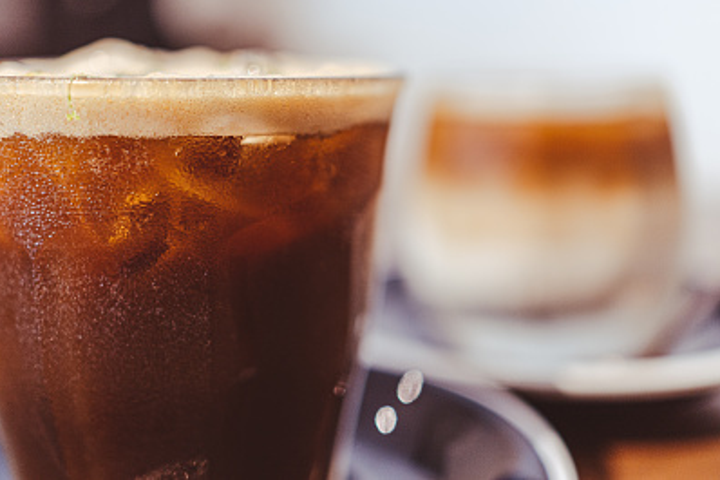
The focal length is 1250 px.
Q1. How much is the width of the blurred glass cup at pixel x=545, y=218 in mm? Format: JSON
A1. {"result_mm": 84}

Q2. How far is the foam on top of drink at pixel x=149, y=95 to the blurred glass cup at pixel x=545, y=218 in mm? Format: JSON
A2. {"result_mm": 155}

Q3. What is the longest dimension of the dark brown liquid at pixel x=550, y=149 in mm? Format: JSON
A3. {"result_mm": 71}

Q4. What is the depth value of the blurred glass cup at pixel x=545, y=218 in mm? Format: JSON
A4. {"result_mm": 359}

Q5. How far back from the lens is the foam on top of drink at pixel x=149, y=95 in mm? Format: JSON
A5. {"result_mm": 241}

